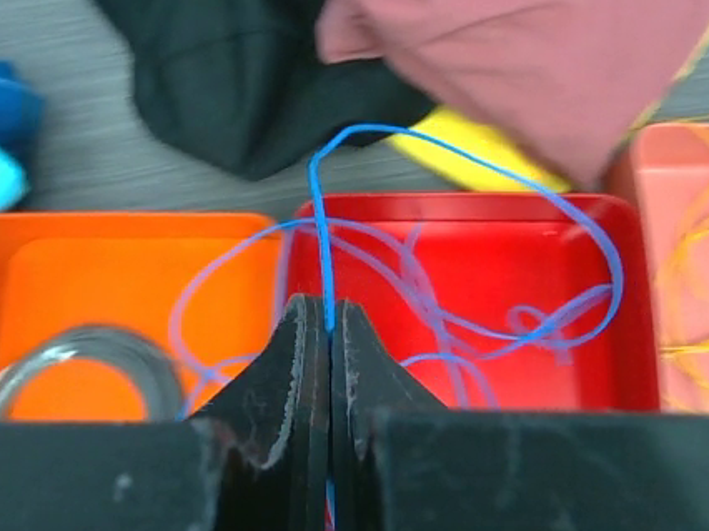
Tell me how far into the scene the point at (483, 163) sits, measured from the camera. I need it in cm. Tell me briefly. Answer: Depth: 38.8 centimeters.
Tell me how far into the scene the point at (213, 14) sits, measured from the camera. I need it in cm. Tell me briefly. Answer: Depth: 34.5 centimeters.
Tell me how far into the scene the point at (395, 388) sits, measured from the camera. I need it in cm. Tell me briefly. Answer: Depth: 9.3 centimeters.
Tell me how far into the scene the point at (82, 42) sits, measured from the camera. I need it in cm. Tell me briefly. Answer: Depth: 43.8 centimeters.
Tell me how far into the scene the point at (182, 307) sits, measured from the camera. I need it in cm. Tell me briefly. Answer: Depth: 39.4 centimeters.
Tell me how far into the scene the point at (493, 267) sits, measured from the camera. I need it in cm. Tell me briefly. Answer: Depth: 39.3 centimeters.
Let me know the depth of the point at (603, 40). I need it in cm. Tell me briefly. Answer: 33.0 centimeters from the camera.
